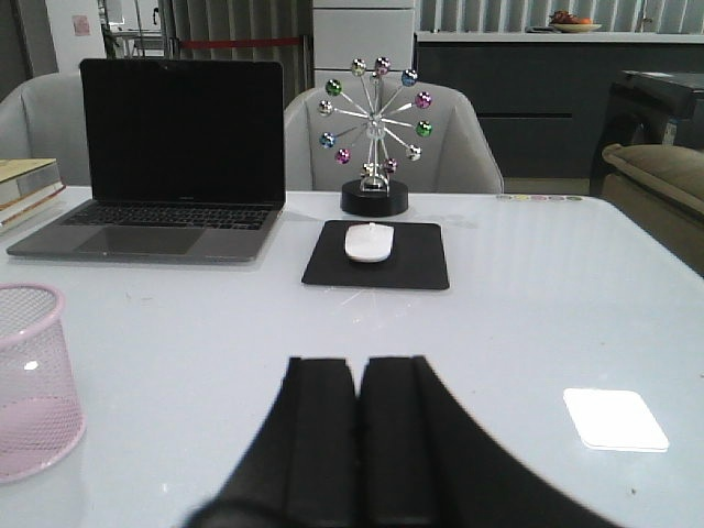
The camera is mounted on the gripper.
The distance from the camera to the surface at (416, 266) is 63 cm.
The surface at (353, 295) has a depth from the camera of 57 cm.
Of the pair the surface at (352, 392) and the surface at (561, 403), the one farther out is the surface at (561, 403).
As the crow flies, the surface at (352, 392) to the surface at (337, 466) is 2 cm.
